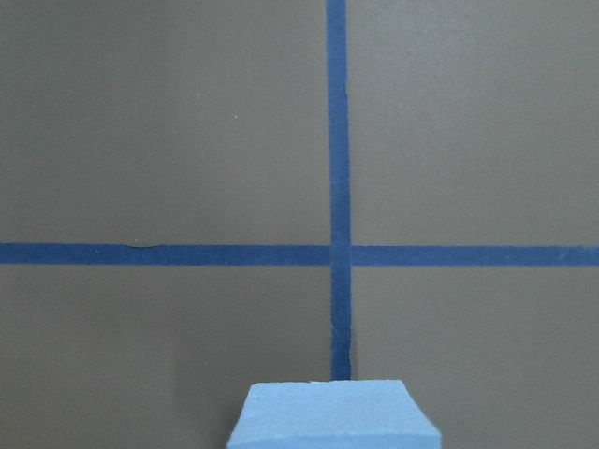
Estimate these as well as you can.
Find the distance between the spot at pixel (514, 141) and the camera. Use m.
0.217
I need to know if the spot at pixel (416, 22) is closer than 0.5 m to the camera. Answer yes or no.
Yes
